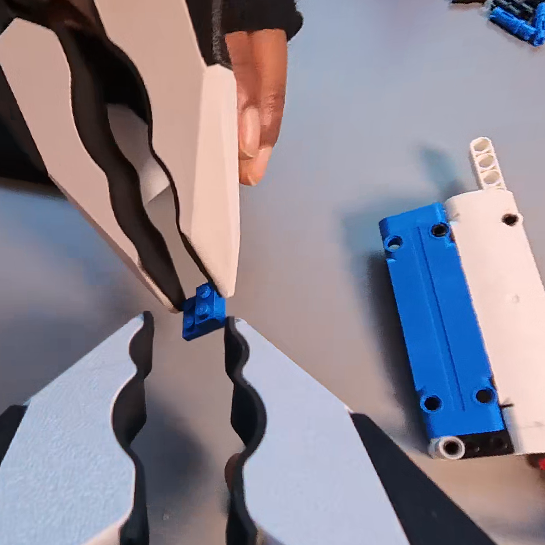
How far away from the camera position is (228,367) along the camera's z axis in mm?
127

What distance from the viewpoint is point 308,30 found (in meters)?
0.28

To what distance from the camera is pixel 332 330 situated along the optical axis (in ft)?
0.62

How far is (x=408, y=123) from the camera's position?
247 millimetres

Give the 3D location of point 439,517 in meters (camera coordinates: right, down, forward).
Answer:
(0.026, 0.040, 0.071)

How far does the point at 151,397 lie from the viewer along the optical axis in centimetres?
16.9

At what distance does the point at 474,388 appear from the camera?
6.44 inches

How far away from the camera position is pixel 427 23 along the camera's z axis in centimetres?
28.3

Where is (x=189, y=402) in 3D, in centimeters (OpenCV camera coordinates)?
(-3.4, 5.3, 16.9)

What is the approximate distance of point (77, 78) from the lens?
0.467ft

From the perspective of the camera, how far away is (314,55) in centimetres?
27.2

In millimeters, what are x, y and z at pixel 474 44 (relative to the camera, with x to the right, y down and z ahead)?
(95, -107, 275)
